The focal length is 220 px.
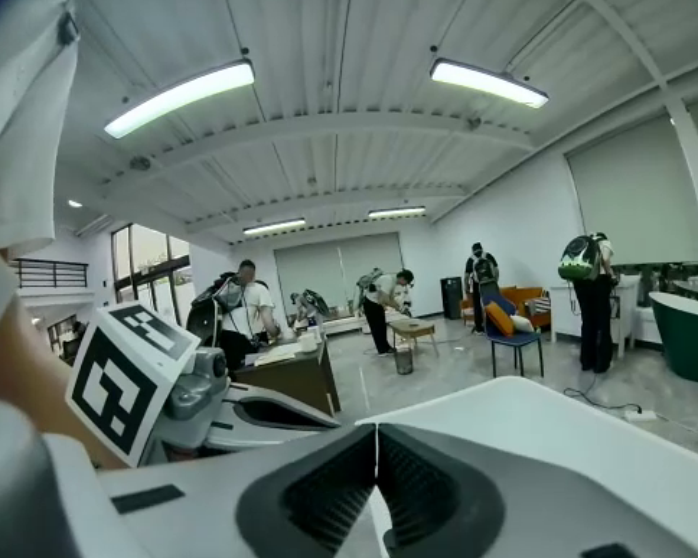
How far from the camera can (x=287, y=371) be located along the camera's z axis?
105.8 cm

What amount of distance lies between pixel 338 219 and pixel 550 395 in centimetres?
437.0

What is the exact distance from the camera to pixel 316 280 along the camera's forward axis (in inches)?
181.54

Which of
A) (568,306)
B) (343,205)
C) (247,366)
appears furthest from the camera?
(343,205)

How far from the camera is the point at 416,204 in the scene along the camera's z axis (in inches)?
172.52

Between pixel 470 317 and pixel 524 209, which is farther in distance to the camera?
pixel 470 317

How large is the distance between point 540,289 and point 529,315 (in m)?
0.550

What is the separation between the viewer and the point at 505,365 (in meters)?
1.814

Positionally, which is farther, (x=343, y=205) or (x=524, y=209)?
(x=343, y=205)

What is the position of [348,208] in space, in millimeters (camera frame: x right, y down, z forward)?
(-31, -1408, 4369)

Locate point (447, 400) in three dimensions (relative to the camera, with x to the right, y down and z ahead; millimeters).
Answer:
(367, 452, 687)

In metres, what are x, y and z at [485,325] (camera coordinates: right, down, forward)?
(1.257, 0.400, 1.749)

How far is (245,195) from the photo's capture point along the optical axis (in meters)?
3.346

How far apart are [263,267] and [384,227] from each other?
270.7 cm

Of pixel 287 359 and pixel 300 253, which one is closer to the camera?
pixel 287 359

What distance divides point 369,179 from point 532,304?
10.309 ft

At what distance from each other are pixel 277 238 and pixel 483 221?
165.44 inches

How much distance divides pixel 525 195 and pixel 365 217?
2943 mm

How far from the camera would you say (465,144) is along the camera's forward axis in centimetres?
264.9

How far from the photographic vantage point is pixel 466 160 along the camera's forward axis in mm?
3086

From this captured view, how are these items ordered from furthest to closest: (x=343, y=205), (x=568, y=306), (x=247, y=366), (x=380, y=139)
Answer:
(x=343, y=205) → (x=380, y=139) → (x=568, y=306) → (x=247, y=366)

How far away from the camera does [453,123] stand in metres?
2.101

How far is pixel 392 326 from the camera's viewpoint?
2994 mm
